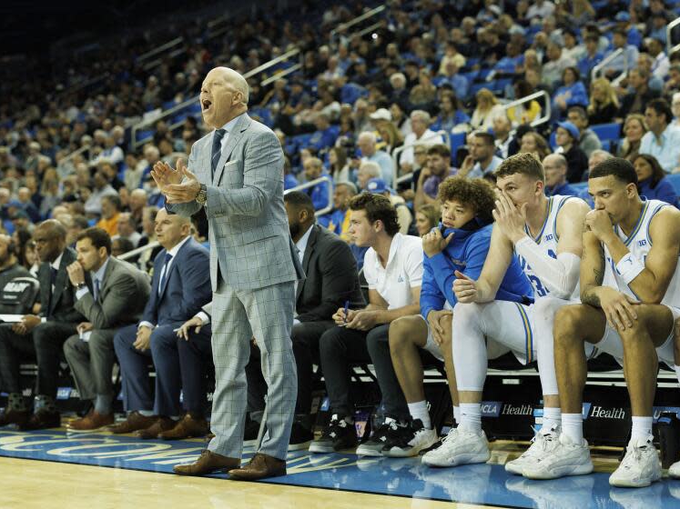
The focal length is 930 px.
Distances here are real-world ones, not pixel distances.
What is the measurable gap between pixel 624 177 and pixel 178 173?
6.07 ft

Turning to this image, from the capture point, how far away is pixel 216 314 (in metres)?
4.13

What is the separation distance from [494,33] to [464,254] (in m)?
8.26

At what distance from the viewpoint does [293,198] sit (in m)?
5.45

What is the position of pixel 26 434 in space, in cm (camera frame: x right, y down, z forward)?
(-194, 112, 576)

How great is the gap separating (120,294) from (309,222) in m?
1.48

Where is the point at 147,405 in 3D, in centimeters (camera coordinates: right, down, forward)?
(-120, 94, 578)

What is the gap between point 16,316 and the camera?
6517 mm

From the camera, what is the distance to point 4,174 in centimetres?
1548

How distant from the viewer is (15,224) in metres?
11.4

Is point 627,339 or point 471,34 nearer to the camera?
point 627,339

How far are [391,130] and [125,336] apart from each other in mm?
4825

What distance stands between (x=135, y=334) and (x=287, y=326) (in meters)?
2.10

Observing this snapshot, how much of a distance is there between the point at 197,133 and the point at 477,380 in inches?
404

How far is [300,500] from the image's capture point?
11.4ft

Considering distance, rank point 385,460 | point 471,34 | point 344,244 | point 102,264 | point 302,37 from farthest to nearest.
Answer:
1. point 302,37
2. point 471,34
3. point 102,264
4. point 344,244
5. point 385,460

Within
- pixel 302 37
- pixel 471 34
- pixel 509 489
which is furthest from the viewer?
pixel 302 37

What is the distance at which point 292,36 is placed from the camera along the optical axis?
16.9m

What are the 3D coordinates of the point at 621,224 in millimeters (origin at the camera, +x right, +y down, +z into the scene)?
(1199, -126, 3963)

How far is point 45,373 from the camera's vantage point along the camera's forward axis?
6221mm

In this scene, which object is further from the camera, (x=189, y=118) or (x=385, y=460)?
(x=189, y=118)

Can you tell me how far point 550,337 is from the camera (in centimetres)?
390

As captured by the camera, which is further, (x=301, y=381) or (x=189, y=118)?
(x=189, y=118)
